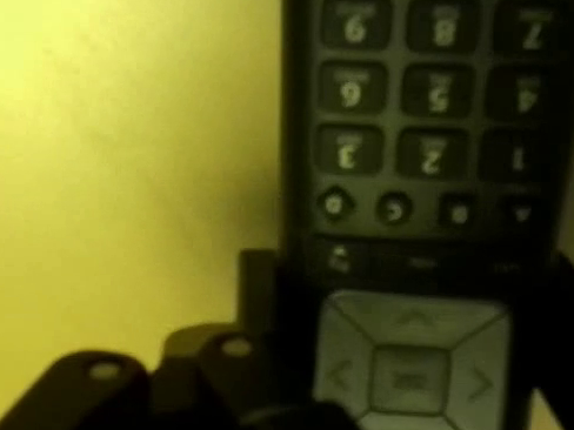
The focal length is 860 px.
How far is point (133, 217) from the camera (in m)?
0.206
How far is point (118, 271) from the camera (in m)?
0.211
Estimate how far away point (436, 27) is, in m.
0.125
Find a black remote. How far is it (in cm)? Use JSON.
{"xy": [436, 93], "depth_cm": 12.9}
